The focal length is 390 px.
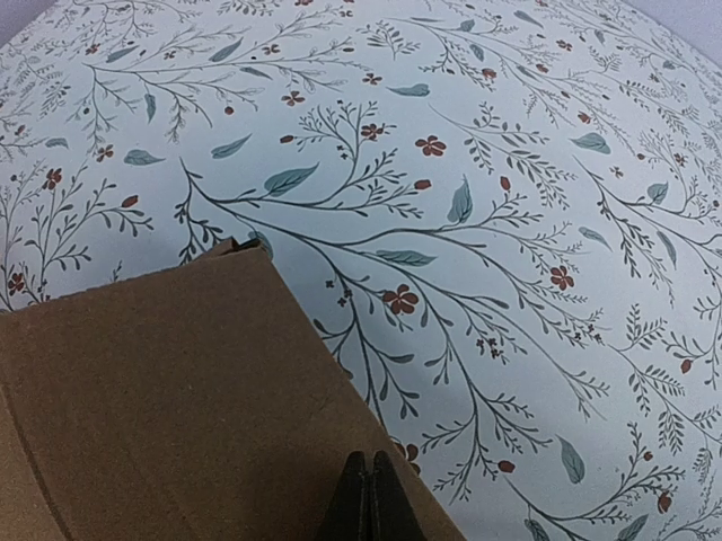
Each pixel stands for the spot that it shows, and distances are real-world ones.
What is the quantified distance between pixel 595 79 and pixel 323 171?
0.248 metres

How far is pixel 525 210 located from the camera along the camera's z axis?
0.659 feet

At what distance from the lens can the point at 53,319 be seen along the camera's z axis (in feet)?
0.272

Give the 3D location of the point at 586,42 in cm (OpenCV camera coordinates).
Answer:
(21.3, -21.6, 28.1)

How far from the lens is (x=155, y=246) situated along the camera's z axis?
18.5 cm

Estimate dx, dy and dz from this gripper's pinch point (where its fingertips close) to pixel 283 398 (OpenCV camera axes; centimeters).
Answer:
(-2.3, -1.7, 0.6)

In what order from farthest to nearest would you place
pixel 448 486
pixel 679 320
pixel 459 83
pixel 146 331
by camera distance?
pixel 459 83, pixel 679 320, pixel 448 486, pixel 146 331

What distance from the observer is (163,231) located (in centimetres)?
18.8

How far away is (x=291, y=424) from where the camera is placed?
9.5 centimetres

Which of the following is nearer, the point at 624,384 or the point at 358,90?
the point at 624,384

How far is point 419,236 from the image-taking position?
192 mm

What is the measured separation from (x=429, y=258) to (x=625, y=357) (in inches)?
4.77

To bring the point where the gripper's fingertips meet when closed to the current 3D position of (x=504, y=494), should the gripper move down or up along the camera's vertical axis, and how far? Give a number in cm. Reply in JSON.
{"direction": "down", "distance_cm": 4.8}

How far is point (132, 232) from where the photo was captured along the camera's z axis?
188 mm

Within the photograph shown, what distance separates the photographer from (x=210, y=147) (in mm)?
211

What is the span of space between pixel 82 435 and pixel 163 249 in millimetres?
128

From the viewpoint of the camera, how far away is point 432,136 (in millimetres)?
218

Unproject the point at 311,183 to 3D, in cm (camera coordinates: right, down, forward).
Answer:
(-2.7, -4.6, 20.2)

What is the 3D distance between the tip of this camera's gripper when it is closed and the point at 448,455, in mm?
74

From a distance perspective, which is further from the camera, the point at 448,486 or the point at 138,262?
the point at 138,262

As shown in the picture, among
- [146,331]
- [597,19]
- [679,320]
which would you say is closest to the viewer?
[146,331]

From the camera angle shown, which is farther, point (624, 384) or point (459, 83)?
point (459, 83)

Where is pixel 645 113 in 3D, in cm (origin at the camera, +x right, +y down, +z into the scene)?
(24.0, -13.2, 24.7)

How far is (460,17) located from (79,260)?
34.1 centimetres

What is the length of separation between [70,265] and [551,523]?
28.7cm

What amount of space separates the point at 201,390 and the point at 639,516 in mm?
215

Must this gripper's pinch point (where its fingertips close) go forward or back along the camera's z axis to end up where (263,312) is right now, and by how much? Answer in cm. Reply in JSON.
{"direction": "forward", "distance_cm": 1.7}
